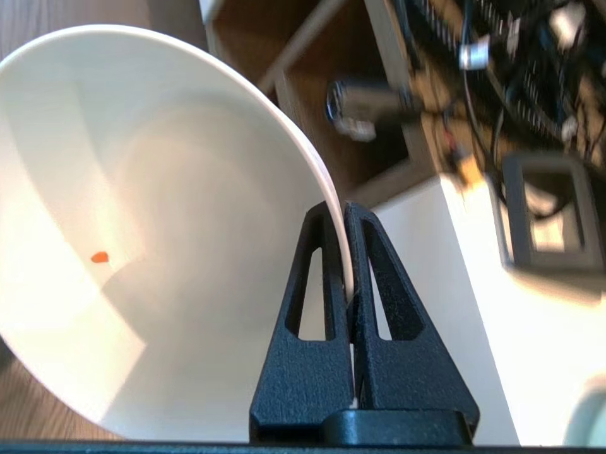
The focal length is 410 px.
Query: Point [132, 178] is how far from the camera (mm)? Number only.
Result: 171
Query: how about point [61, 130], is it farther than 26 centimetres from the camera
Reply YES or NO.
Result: NO
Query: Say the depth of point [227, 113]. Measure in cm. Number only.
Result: 14.4
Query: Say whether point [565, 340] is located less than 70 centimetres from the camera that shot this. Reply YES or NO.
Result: YES
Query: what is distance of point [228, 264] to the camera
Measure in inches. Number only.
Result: 7.2
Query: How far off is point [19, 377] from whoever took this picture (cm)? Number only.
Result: 46.4
